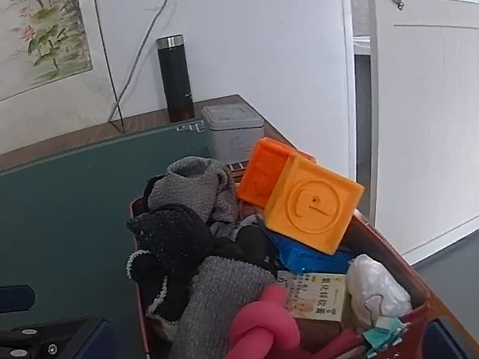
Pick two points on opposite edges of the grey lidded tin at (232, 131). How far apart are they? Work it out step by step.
True size ≈ 8.7 cm
Endpoints: (208, 137), (264, 124)
Apparent size = √((264 - 208)² + (137 - 124)²) = 57 px
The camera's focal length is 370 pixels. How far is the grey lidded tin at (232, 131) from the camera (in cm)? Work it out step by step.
Depth = focal length · true size / apparent size = 370 · 8.7 / 57 = 56.5 cm
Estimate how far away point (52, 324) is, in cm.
14.7
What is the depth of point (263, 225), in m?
0.26
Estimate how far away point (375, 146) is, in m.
1.05
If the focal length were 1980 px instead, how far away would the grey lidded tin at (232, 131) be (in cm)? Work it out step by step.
Depth = focal length · true size / apparent size = 1980 · 8.7 / 57 = 302.2 cm
